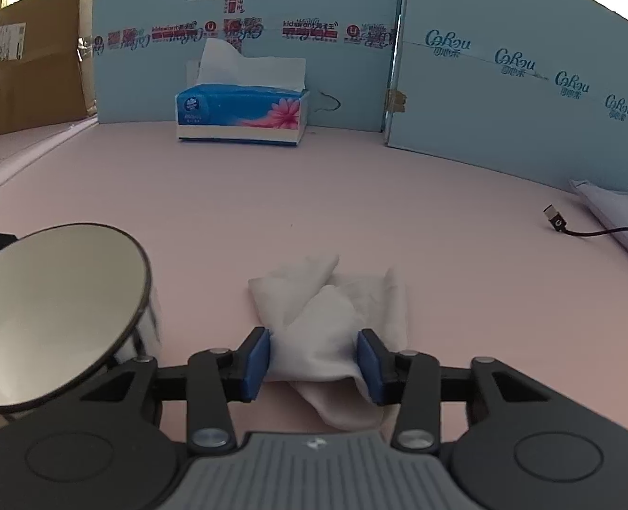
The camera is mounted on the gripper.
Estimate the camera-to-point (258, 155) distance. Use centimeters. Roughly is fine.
About 38 centimetres
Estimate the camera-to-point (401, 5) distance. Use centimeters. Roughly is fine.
About 33 centimetres
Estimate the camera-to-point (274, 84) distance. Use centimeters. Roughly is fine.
About 42 centimetres
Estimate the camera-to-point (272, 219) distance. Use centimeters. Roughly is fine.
About 27 centimetres
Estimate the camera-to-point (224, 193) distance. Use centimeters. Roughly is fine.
About 30 centimetres
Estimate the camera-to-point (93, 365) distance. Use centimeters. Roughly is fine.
About 9 centimetres
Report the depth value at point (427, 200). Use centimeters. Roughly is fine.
About 32 centimetres
